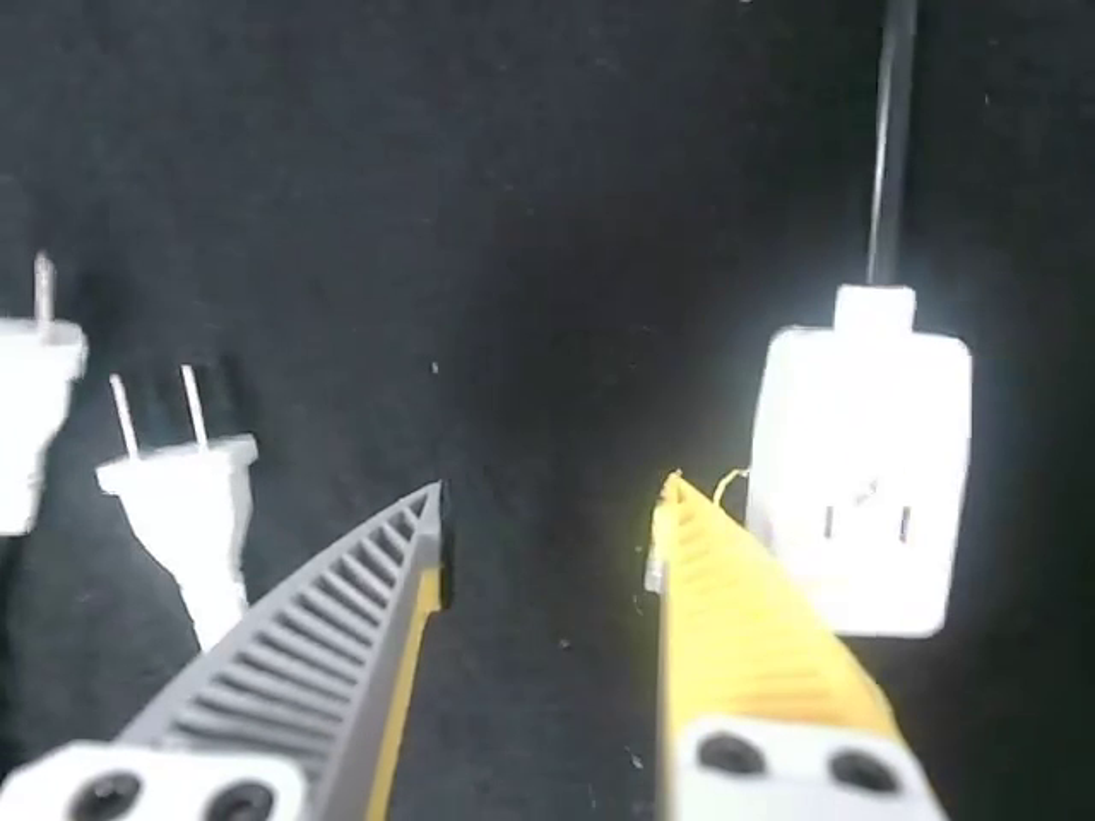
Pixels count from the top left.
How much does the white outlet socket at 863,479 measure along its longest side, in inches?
It's 2.2 in long.
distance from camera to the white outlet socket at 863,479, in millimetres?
That's 123 mm.
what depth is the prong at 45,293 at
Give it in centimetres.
About 13.5 cm.
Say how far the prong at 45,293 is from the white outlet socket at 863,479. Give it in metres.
I get 0.140 m.
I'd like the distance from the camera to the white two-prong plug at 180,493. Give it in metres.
0.135 m.
